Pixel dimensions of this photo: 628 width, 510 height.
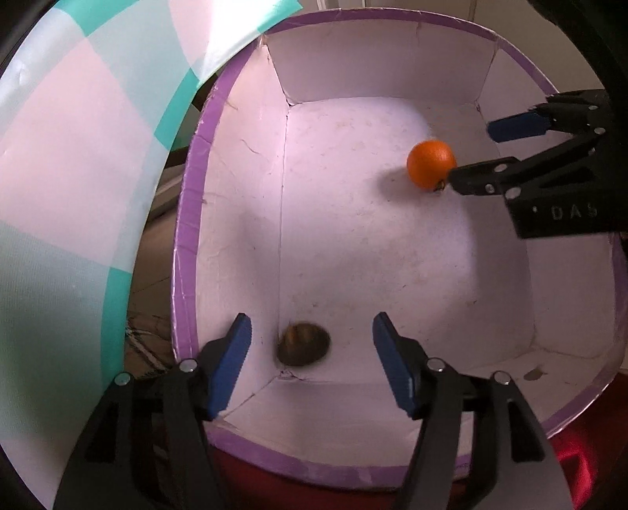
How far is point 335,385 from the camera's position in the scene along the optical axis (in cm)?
15.4

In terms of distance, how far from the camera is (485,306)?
0.14m

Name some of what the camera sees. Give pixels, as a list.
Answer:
- wrinkled brown fruit (302, 343)
- tangerine (431, 164)

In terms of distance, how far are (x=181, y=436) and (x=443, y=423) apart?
6.5 centimetres

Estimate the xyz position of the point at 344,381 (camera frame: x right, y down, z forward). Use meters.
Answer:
(0.022, 0.086, 0.153)

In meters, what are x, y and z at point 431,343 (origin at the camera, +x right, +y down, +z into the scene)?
(0.083, 0.059, 0.146)

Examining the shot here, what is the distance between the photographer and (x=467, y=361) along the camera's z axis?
5.37 inches

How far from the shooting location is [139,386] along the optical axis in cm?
5.7

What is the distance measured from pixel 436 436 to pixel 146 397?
0.08 meters

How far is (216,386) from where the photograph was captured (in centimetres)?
6.8

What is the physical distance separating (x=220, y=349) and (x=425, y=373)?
0.253 feet

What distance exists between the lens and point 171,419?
44mm

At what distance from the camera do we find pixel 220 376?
75mm

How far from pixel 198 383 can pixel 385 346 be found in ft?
0.25

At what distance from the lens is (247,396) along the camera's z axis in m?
0.12
